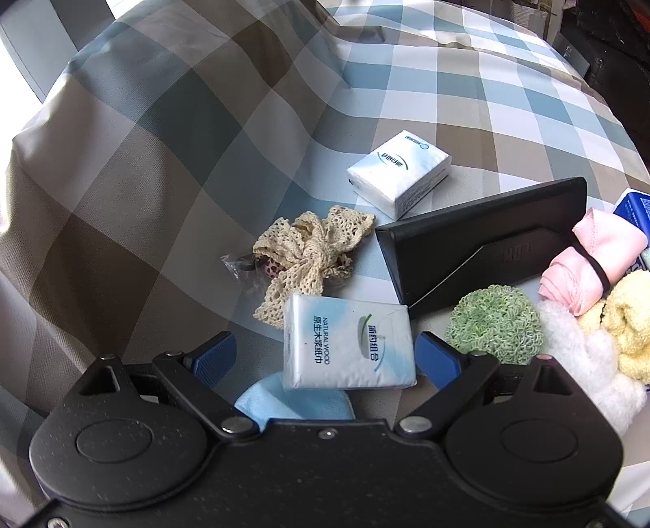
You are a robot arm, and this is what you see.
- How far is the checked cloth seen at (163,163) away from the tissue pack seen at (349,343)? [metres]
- 0.147 meters
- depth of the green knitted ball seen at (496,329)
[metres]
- 0.135 meters
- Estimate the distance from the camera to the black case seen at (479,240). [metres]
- 0.171 meters
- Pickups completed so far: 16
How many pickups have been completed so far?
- 16 pickups
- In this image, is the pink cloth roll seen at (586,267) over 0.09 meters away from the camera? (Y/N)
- Y
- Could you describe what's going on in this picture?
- A black two-jawed gripper with blue pads reaches toward a cluster of small household items on a checked cloth. Among them are packs of tissues, a lacy crocheted bow, a dark flat stand-like object and several soft, fuzzy or rolled textiles.
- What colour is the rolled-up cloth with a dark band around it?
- The rolled-up cloth is pink.
